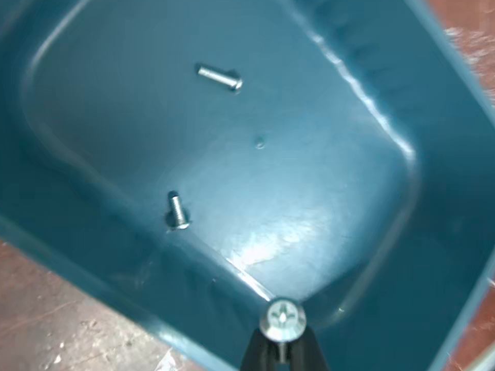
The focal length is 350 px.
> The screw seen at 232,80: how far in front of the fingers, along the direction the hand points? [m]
0.119 m forward.
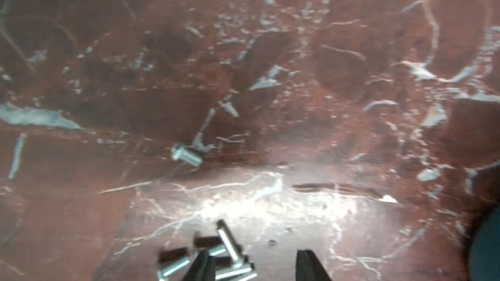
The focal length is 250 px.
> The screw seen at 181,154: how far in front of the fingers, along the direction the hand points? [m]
0.039 m forward.
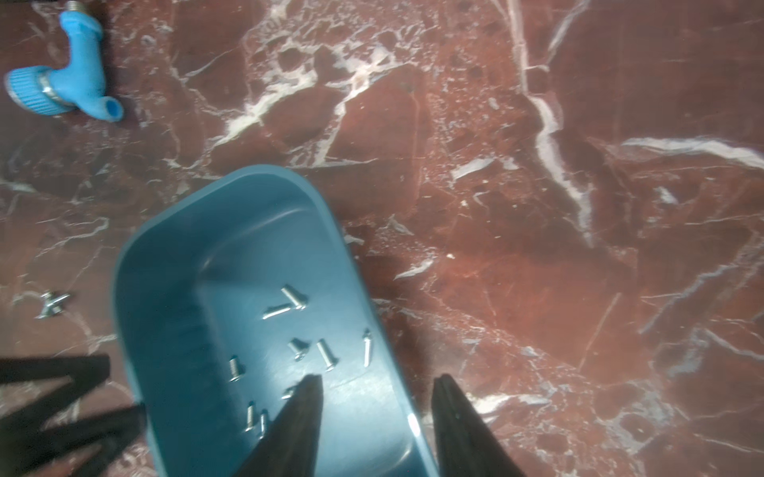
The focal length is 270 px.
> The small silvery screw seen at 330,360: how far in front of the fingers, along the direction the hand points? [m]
0.091 m forward.
